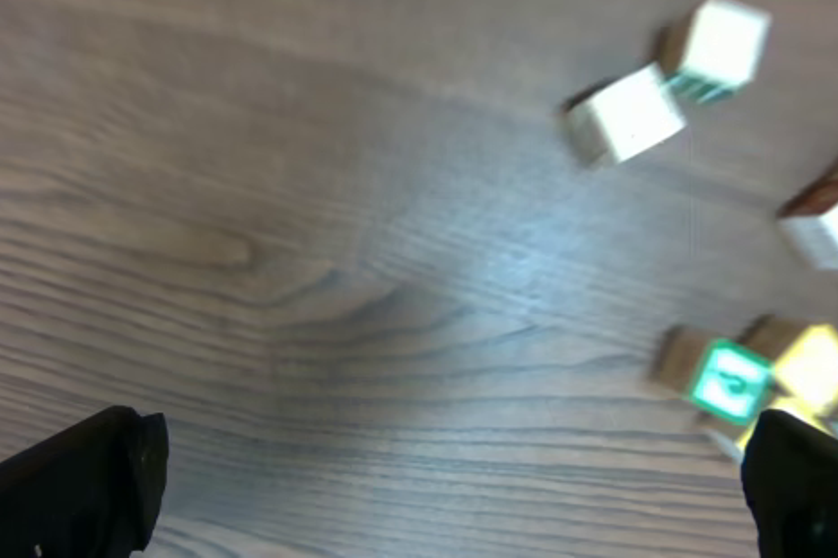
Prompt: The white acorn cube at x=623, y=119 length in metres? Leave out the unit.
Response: 0.045

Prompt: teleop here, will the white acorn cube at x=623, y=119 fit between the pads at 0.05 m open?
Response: yes

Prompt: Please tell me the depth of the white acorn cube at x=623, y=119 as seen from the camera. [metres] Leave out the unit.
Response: 0.246

